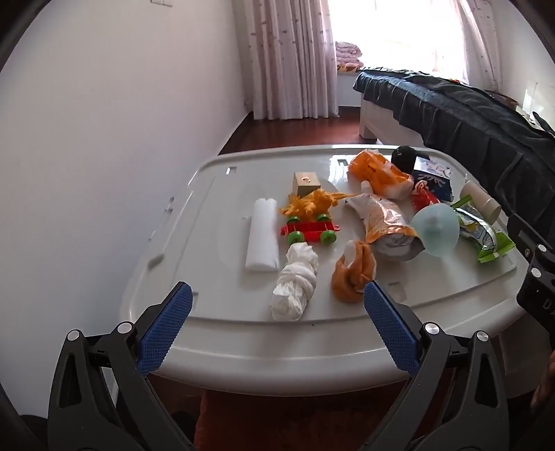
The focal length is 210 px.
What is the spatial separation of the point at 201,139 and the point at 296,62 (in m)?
1.23

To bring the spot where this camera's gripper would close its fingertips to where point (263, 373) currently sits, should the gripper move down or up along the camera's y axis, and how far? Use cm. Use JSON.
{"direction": "down", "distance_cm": 8.9}

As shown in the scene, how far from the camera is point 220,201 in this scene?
0.34m

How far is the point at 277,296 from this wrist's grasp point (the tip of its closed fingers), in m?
0.05

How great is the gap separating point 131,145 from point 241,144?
111.0cm

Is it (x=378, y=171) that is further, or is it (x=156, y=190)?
(x=156, y=190)

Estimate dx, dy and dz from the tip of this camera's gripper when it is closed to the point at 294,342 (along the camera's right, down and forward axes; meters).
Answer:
(0.014, 0.071, 0.042)

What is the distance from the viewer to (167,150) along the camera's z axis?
0.67m

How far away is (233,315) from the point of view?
0.649 feet

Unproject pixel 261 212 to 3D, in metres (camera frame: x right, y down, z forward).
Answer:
(-0.025, -0.018, 0.287)

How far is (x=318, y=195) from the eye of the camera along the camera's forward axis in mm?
288

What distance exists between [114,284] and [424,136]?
105.2cm

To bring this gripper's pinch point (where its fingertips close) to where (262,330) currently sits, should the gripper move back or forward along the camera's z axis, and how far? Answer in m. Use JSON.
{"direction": "forward", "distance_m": 0.054}

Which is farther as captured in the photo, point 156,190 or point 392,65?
point 392,65

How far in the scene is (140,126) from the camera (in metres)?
0.50

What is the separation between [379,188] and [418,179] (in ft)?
0.26

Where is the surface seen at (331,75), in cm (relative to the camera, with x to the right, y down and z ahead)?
(47.5, -136.2, 154.8)

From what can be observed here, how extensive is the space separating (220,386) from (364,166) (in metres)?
0.36

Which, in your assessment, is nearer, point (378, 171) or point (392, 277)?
point (392, 277)

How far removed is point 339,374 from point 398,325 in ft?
0.37

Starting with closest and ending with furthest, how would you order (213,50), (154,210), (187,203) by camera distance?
(187,203)
(154,210)
(213,50)

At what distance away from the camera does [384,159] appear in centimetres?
35.6

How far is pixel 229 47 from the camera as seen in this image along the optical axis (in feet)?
3.90

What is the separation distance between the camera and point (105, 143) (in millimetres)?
372

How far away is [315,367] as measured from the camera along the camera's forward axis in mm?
149

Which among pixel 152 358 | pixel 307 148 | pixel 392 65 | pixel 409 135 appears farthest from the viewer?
pixel 392 65

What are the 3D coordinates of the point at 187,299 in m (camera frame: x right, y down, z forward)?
(-0.045, 0.036, 0.093)
